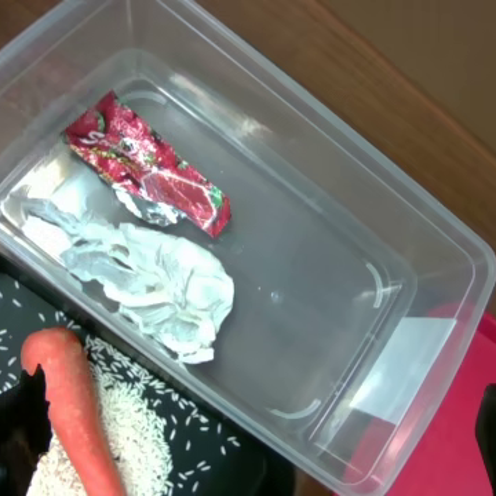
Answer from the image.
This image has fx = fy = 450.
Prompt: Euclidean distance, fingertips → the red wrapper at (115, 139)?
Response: Distance is 29.9 centimeters.

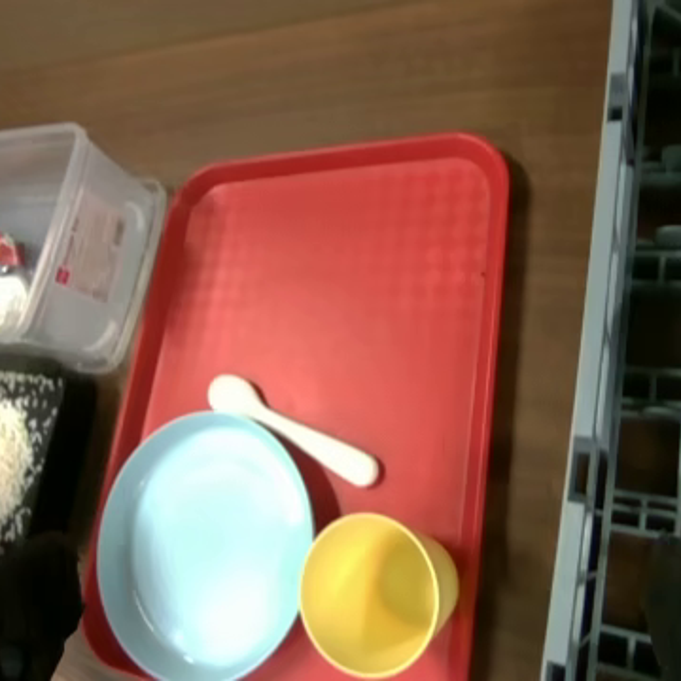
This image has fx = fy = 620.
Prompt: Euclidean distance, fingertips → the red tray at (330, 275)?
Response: Distance is 38.5 centimeters.

